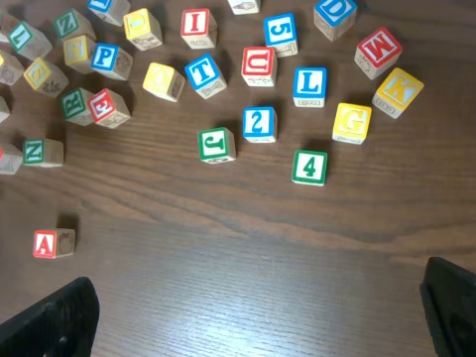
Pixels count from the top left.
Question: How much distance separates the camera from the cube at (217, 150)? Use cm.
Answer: 32.2cm

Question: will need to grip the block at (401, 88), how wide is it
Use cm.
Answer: 3.0cm

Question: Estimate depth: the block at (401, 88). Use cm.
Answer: 29.0cm

